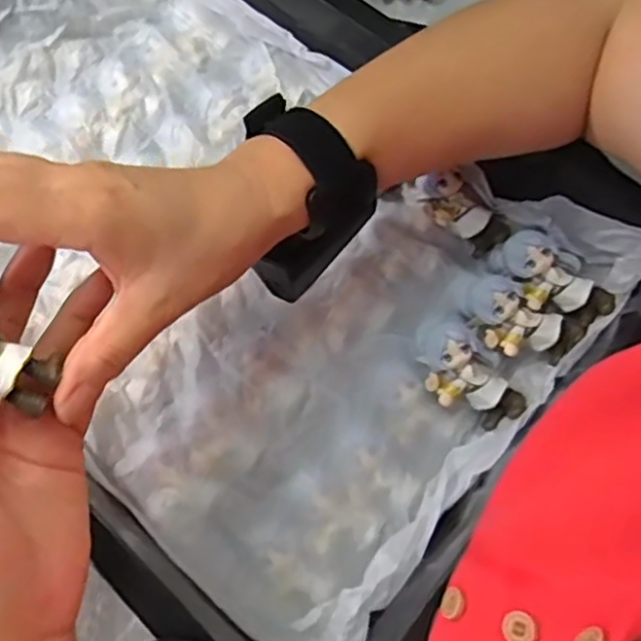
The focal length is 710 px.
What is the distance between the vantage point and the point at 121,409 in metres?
0.384

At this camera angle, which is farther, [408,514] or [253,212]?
[408,514]

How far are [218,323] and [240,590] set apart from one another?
135mm

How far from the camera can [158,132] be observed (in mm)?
423

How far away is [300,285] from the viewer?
343 millimetres

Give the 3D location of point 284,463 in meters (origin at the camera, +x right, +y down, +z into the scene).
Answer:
(-0.020, 0.073, 0.380)

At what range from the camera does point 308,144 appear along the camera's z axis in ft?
1.002

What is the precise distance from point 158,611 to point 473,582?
129 mm

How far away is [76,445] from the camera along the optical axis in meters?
0.279

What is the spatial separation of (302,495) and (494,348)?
0.125 meters

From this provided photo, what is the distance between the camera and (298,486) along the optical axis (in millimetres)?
377

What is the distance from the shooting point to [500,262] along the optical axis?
40.4 cm

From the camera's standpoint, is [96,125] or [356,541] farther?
[96,125]

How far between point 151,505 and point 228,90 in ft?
0.804

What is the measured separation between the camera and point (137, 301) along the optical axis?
26.3cm

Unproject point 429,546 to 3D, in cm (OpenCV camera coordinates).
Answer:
(5.1, 10.8, 36.7)

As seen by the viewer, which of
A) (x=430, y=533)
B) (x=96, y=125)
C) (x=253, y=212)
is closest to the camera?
(x=253, y=212)

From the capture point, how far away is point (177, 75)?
43.0 centimetres

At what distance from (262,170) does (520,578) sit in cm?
18.0

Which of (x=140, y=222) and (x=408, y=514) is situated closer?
(x=140, y=222)

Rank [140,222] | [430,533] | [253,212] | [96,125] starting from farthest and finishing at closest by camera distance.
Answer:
1. [96,125]
2. [430,533]
3. [253,212]
4. [140,222]

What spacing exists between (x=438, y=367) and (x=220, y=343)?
0.384ft

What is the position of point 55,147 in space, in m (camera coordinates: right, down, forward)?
(-0.161, -0.105, 0.410)
